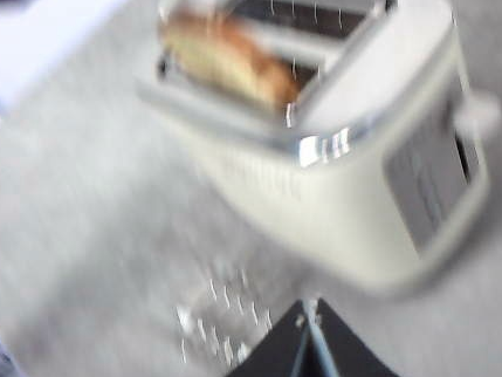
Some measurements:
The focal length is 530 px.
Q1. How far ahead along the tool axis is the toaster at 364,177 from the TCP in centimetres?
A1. about 19.3 centimeters

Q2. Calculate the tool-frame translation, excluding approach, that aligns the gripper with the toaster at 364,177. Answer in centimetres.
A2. right: 3.2 centimeters, then down: 2.2 centimeters

